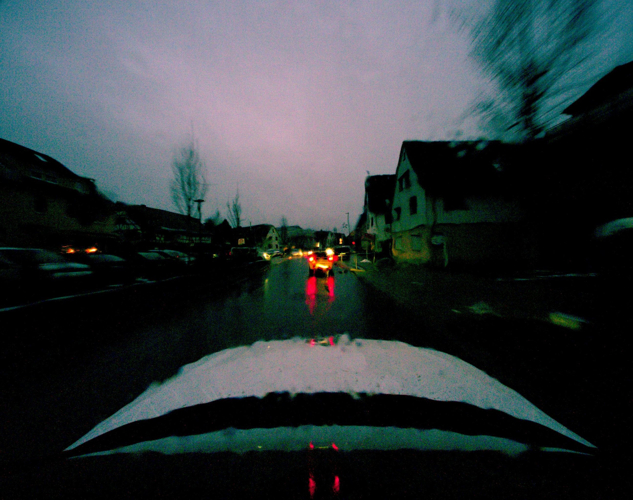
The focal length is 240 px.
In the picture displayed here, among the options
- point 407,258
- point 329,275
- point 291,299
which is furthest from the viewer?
point 407,258

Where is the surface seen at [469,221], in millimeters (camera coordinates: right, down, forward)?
(9917, -1784, 15748)

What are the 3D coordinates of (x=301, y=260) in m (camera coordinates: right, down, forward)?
(-1.19, 0.72, 14.91)

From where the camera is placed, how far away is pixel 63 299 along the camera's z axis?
4.93 metres

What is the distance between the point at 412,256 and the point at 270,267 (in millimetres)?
12364

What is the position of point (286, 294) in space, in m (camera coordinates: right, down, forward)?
(-1.21, 1.56, 8.24)

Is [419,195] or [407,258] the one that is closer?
[419,195]

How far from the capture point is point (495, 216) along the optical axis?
1579 cm

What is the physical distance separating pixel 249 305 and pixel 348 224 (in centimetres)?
4352

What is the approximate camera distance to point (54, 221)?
64.4 feet

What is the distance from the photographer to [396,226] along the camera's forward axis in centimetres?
2223

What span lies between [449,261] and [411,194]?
5847 mm

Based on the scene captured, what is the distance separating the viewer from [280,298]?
299 inches

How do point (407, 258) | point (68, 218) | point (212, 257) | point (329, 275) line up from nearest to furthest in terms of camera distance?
point (212, 257), point (329, 275), point (407, 258), point (68, 218)

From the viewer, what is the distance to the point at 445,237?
50.2 feet

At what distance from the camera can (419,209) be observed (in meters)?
16.9

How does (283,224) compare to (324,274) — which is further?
(283,224)

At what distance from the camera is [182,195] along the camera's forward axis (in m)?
10.8

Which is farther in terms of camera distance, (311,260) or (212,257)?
(311,260)

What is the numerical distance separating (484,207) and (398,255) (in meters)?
7.97

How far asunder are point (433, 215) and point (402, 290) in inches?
375

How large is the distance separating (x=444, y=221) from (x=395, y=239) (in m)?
7.41

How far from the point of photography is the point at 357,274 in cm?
1344
